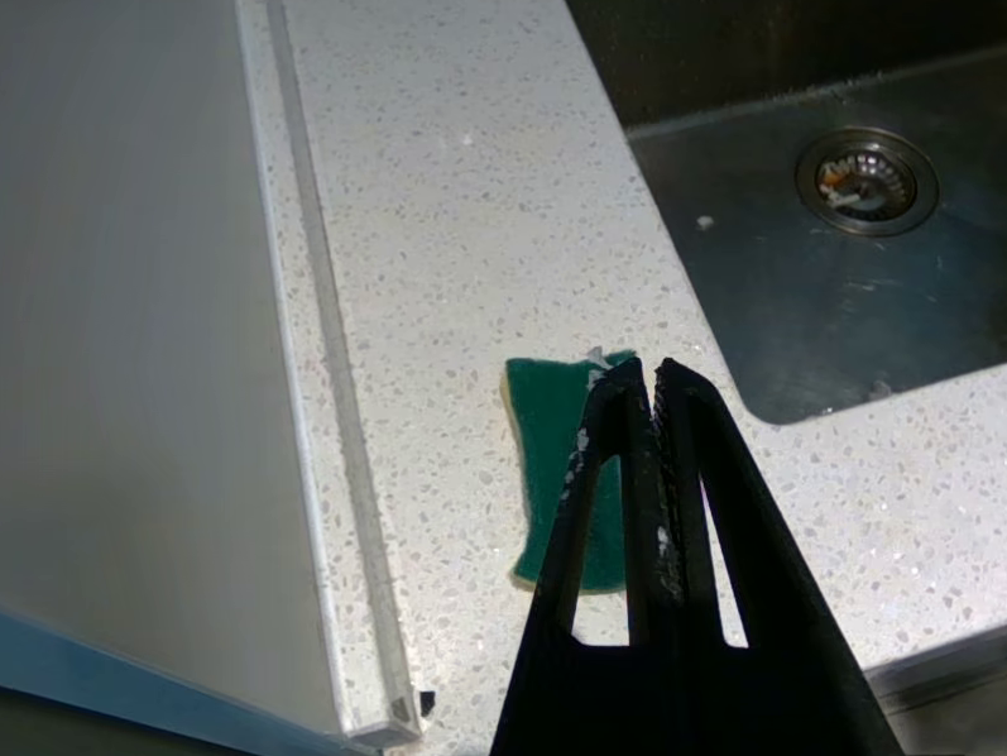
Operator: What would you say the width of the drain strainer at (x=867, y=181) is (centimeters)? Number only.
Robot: 11.6
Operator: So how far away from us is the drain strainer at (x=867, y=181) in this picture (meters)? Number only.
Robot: 0.683
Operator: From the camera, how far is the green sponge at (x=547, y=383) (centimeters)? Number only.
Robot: 33.6
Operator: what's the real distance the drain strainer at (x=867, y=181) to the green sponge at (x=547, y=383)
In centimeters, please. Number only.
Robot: 47.0
